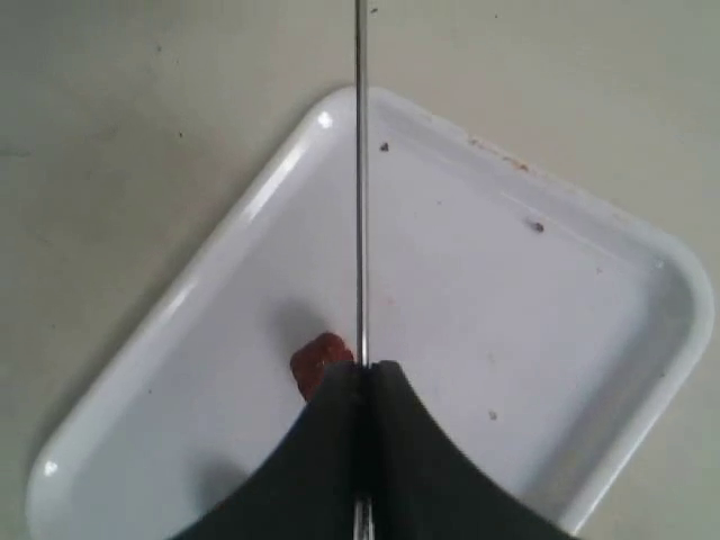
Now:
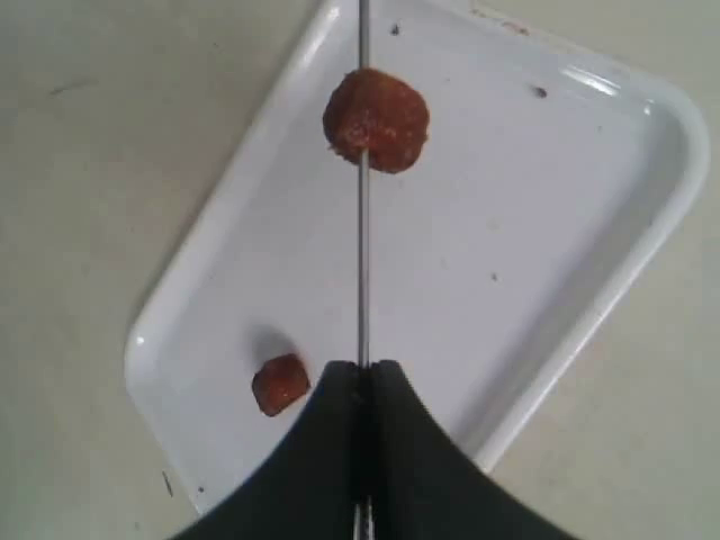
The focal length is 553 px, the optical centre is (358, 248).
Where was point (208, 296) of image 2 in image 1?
[147, 415]
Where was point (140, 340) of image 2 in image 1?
[49, 468]
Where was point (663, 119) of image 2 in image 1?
[667, 271]
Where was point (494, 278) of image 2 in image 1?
[493, 416]
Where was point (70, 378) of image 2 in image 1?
out of view
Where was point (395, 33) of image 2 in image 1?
[385, 149]
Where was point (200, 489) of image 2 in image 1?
out of view
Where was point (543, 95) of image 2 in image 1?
[540, 230]
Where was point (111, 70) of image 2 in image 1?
[46, 144]
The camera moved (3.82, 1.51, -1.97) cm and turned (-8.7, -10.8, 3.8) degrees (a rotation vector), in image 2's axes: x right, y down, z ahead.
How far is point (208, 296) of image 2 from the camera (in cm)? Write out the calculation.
Match in image 1: (147, 415)
Lens distortion: small
Without the rotation = (147, 415) rotated by (8.7, 10.8, -3.8) degrees = (272, 330)
Parallax in x = 272 − 208 = 64 px
Pixels from centre = 272 − 358 = -86 px
Depth = (focal length × move right − pixels from centre × move ahead) ÷ parallax = (553 × 3.82 − (-86) × (-1.97)) ÷ 64 = (2112.46 − 169.42) ÷ 64 = 1943.04 ÷ 64 = 30.4 cm
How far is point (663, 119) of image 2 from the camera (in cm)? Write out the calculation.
Match in image 1: (667, 271)
Lens distortion: small
Without the rotation = (667, 271) rotated by (8.7, 10.8, -3.8) degrees = (824, 156)
Parallax in x = 824 − 663 = 161 px
Pixels from centre = 824 − 358 = 466 px
Depth = (focal length × move right − pixels from centre × move ahead) ÷ parallax = (553 × 3.82 − 466 × (-1.97)) ÷ 161 = (2112.46 − (-918.02)) ÷ 161 = 3030.48 ÷ 161 = 18.8 cm
